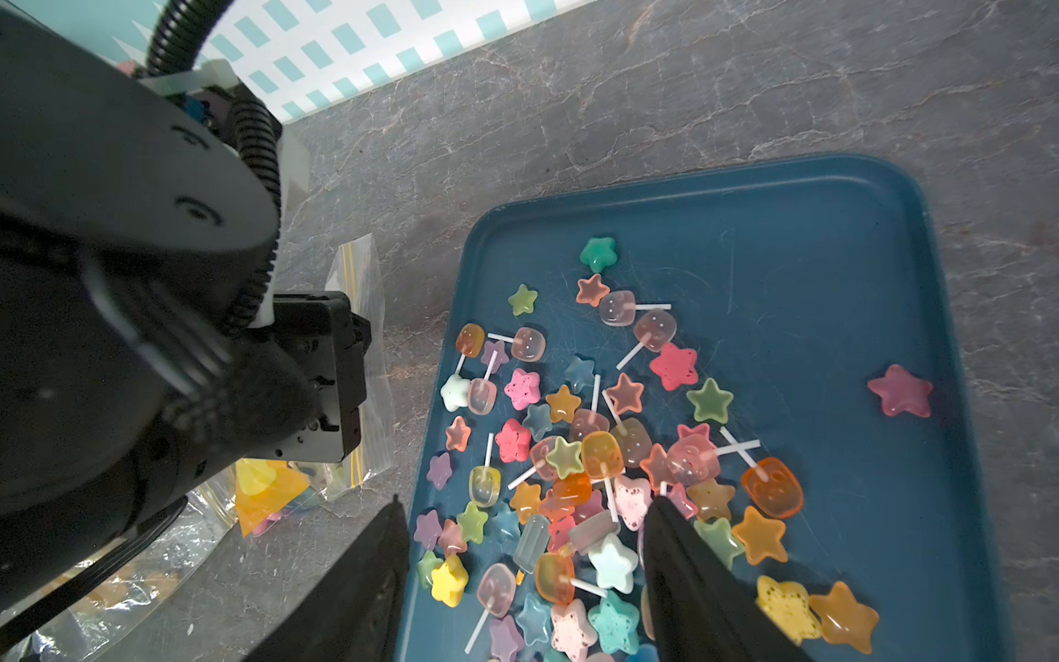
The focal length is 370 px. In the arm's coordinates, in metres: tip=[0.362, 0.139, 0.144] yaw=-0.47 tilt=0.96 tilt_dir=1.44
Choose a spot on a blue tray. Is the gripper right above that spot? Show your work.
Blue tray: at (789, 254)
Spot straight below the gripper: (622, 514)
Offset right in the picture ~ 0.106 m
Offset up in the picture ~ 0.125 m
Picture right, in the arm's axes = (cos(yaw), sin(yaw)) = (cos(-0.47), sin(-0.47)) = (0.892, -0.453)
Picture up, in the arm's axes = (-sin(yaw), cos(yaw)) = (0.453, 0.892)
Move = offset right * picture right + offset up * picture up = 0.106 * (0.892, -0.453) + 0.125 * (0.453, 0.892) = (0.151, 0.063) m
Target = tip + move = (0.362, 0.139) + (0.151, 0.063) = (0.513, 0.202) m
Distance to move = sqrt(0.151**2 + 0.063**2) = 0.164 m
Lined up (within 0.02 m)? 0.164 >= 0.02, so no
